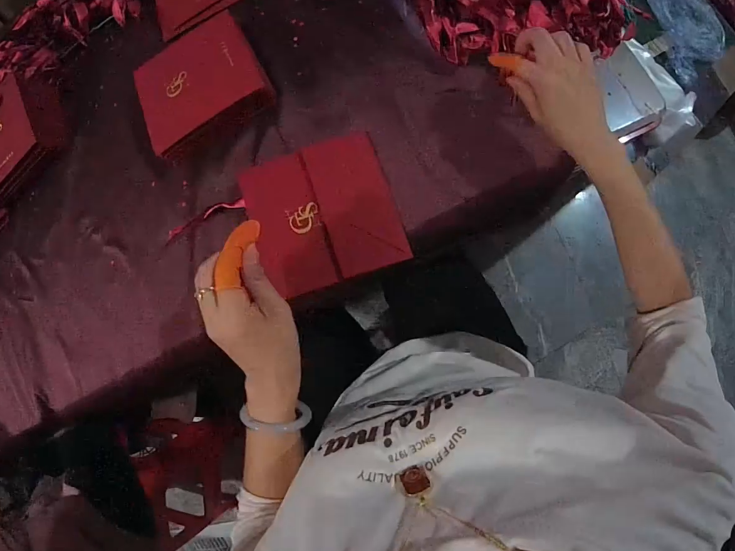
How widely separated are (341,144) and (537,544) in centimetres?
37.5

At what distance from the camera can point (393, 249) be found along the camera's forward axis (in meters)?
0.368

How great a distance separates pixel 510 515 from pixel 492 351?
0.340m

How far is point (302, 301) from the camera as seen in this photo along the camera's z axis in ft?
2.783

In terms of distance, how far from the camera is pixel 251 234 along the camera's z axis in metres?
0.283

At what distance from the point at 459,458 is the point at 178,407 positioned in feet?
3.149

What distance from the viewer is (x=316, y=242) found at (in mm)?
365

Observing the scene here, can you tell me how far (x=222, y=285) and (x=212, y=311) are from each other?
21 mm

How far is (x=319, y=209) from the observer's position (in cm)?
36.8

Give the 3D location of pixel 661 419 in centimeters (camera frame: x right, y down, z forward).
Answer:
(20.4, 9.5, 19.2)

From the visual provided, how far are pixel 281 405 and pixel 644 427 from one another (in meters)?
0.283

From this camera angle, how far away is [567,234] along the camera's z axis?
1112 millimetres

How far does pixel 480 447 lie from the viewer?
235 mm

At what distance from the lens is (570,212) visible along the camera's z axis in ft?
3.686

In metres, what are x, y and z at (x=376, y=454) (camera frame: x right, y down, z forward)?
(0.008, 0.132, 0.262)

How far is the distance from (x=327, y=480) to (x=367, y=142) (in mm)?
314

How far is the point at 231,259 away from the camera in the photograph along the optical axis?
0.880ft

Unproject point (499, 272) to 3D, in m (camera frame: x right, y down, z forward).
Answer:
(0.403, -0.010, 1.127)
